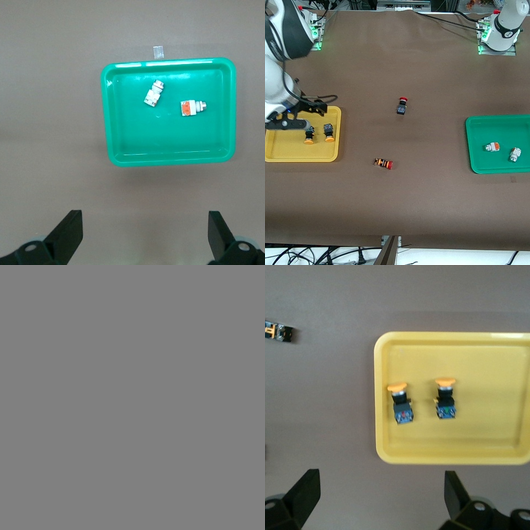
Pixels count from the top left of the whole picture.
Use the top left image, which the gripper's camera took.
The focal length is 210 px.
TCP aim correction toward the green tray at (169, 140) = Right 35 mm and up 11 mm
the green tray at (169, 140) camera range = 575 mm
